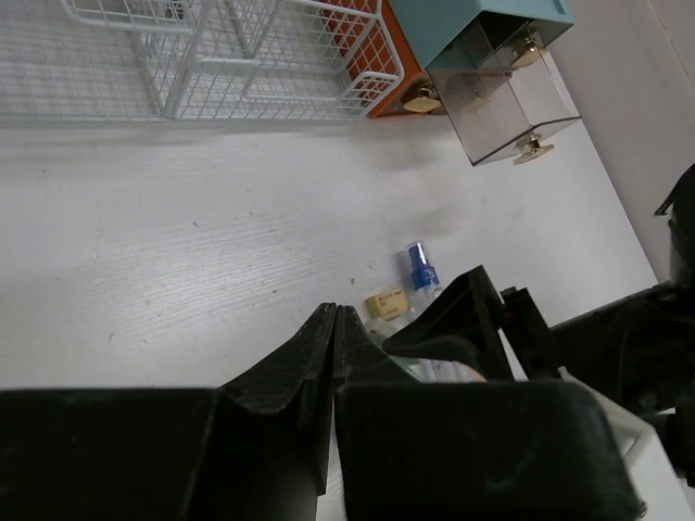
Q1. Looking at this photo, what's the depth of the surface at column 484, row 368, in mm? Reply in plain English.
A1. From the lens, the surface at column 484, row 368 is about 213 millimeters away.

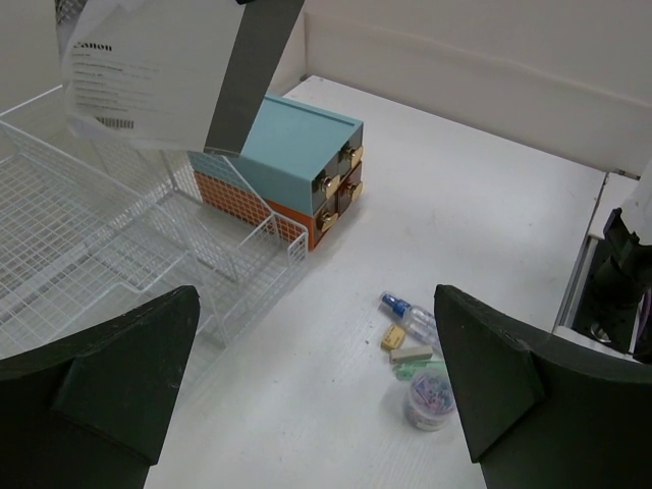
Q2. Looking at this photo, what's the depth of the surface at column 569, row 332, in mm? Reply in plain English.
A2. From the lens, the surface at column 569, row 332 is about 545 millimeters away.

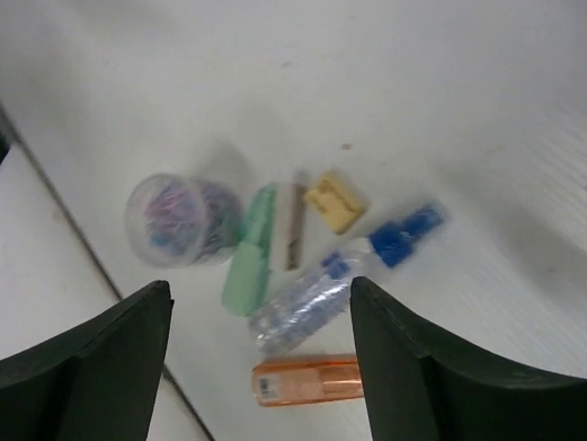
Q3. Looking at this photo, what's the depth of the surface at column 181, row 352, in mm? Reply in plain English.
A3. From the lens, the surface at column 181, row 352 is about 323 millimeters away.

